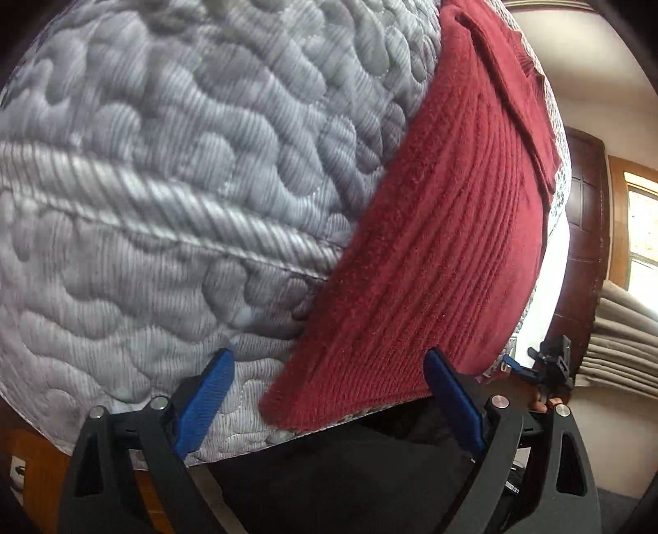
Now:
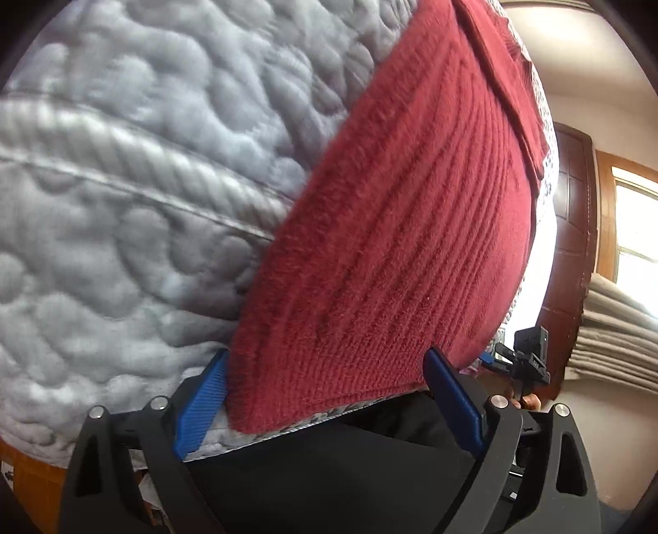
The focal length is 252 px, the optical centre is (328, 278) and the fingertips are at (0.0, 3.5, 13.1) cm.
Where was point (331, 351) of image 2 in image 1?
[362, 362]
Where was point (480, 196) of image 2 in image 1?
[492, 222]
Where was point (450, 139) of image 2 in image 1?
[467, 180]
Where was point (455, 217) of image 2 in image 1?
[469, 245]
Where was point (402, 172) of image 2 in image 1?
[427, 217]
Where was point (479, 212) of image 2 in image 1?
[492, 236]
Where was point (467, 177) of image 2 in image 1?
[481, 208]
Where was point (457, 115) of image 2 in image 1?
[474, 155]
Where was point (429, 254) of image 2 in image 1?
[446, 279]
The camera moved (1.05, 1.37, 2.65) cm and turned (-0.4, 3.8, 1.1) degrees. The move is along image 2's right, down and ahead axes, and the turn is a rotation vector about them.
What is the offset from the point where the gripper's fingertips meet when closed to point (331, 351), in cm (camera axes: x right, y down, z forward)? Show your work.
Match in image 1: (362, 362)
Lens distortion: small
With the camera's turn undone = (362, 362) rotated by (0.4, -3.8, -1.1) degrees = (347, 359)
Parallax in x = 347 - 331 = 16 px
Pixels from centre = 347 - 328 = 19 px
Depth = (focal length * move right - pixels from centre * move ahead) / parallax = (252 * 1.05 - 19 * 2.65) / 16 = (264.6 - 50.35) / 16 = 214.25 / 16 = 13.4 cm
Right of the camera = (x - centre x) * depth / focal length = (331 - 328) * 13.4 / 252 = 0.2 cm
Down from the camera = (y - centre y) * depth / focal length = (351 - 278) * 13.4 / 252 = 3.9 cm
Offset = (right, down, depth) - fingertips = (0.2, 3.9, 13.4) - (0.0, 3.5, 13.1) = (0.2, 0.4, 0.3) cm
Would closing now pinch that exact spot? yes
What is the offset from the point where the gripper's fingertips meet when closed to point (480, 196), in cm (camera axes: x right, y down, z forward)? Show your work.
Match in image 1: (492, 222)
Lens distortion: too large to triangulate
Depth by eye ~ 17.9 cm
Right of the camera ~ 13.0 cm
Down from the camera ~ -7.1 cm
Offset = (right, down, depth) - fingertips = (13.0, -7.1, 17.9) - (0.0, 3.5, 13.1) = (13.0, -10.6, 4.8) cm
Would closing now pinch that exact spot? no
